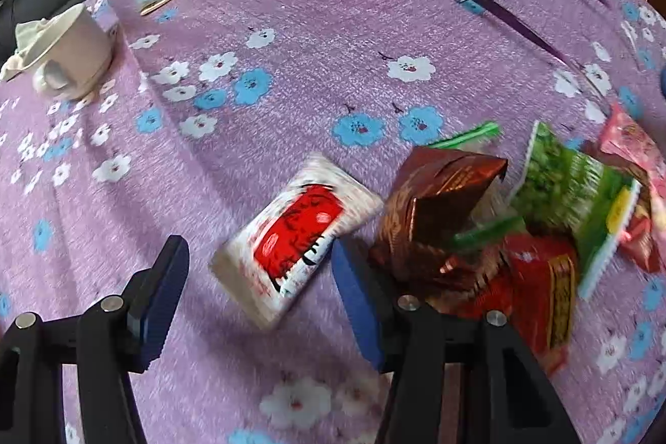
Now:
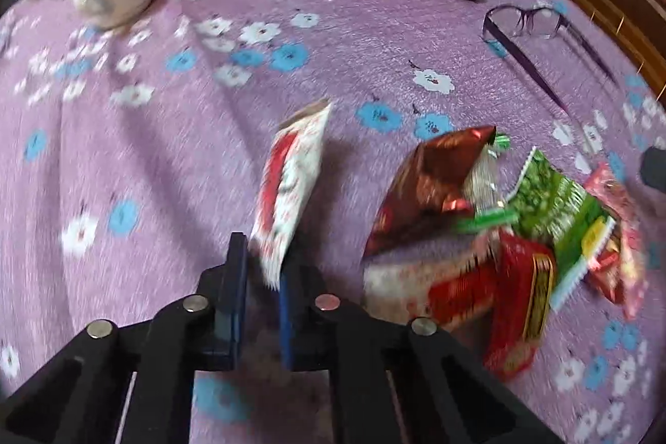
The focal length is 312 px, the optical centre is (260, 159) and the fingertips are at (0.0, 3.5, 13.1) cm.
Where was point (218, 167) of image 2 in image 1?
[206, 228]
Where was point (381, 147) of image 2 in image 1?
[366, 166]
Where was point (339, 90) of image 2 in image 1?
[309, 110]
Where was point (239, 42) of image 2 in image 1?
[200, 83]
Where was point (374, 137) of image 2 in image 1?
[356, 156]
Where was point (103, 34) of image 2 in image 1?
[75, 106]
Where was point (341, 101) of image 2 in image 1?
[314, 123]
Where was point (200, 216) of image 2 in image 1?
[198, 283]
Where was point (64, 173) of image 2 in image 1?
[74, 260]
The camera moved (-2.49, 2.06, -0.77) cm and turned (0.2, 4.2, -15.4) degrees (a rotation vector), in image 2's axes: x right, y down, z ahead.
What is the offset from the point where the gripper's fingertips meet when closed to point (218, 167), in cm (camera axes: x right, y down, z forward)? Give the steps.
In image 1: (206, 228)
Lens distortion: small
Without the rotation = (206, 228) rotated by (-0.2, -4.2, 15.4) degrees = (165, 210)
Shift in x = 165 - 218 = -53 px
Pixels from centre = 165 - 260 = -95 px
Depth = (focal length * move right - pixels from centre * move ahead) / shift = (312 * (-2.49) - (-95) * (-0.77)) / (-53) = (-776.88 - 73.15) / (-53) = -850.03 / (-53) = 16.0 cm
Right of the camera = (x - centre x) * depth / focal length = (218 - 260) * 16.0 / 312 = -2.2 cm
Down from the camera = (y - centre y) * depth / focal length = (167 - 159) * 16.0 / 312 = 0.4 cm
From the fingertips = (right, down, depth) - fingertips = (-2.2, 0.4, 16.0) - (0.0, 3.5, 13.1) = (-2.2, -3.1, 2.9) cm
Between the fingers? no
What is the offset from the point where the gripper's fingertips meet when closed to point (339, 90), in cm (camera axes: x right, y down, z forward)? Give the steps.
In image 1: (309, 110)
Lens distortion: small
Without the rotation = (309, 110) rotated by (-0.2, -4.2, 15.4) degrees = (297, 123)
Shift in x = 297 - 339 = -42 px
Pixels from centre = 297 - 260 = 37 px
Depth = (focal length * move right - pixels from centre * move ahead) / shift = (312 * (-2.49) - 37 * (-0.77)) / (-42) = (-776.88 - (-28.49)) / (-42) = -748.39 / (-42) = 17.8 cm
Right of the camera ~ 4.6 cm
Down from the camera ~ -4.1 cm
From the fingertips = (right, down, depth) - fingertips = (4.6, -4.1, 17.8) - (0.0, 3.5, 13.1) = (4.6, -7.6, 4.7) cm
Between the fingers? no
